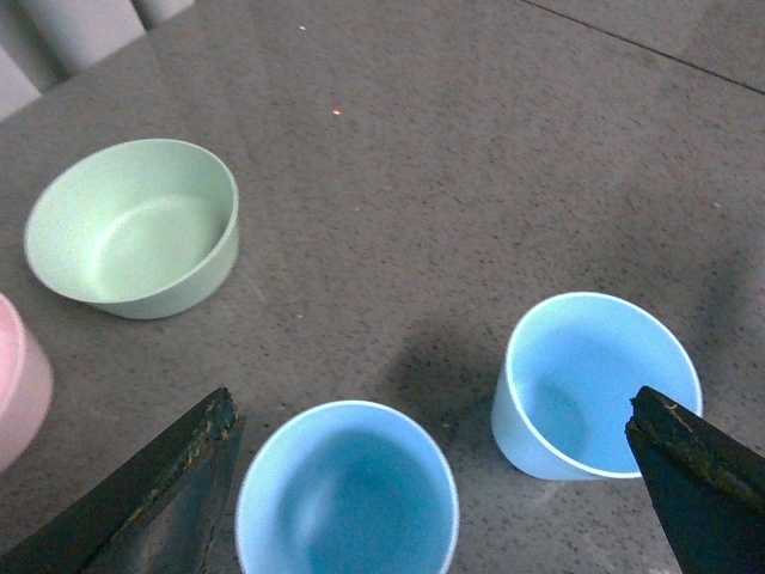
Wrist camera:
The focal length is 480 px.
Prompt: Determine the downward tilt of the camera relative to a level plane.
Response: 61 deg

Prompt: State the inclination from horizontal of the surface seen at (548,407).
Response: 10 deg

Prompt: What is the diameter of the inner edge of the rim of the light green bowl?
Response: 11.1 cm

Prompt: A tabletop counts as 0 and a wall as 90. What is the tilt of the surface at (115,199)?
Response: 71 deg

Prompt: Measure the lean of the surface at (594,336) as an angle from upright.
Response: 8 deg

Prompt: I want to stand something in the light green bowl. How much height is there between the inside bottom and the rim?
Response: 4.2 cm

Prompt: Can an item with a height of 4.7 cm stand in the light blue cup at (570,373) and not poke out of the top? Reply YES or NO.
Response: YES

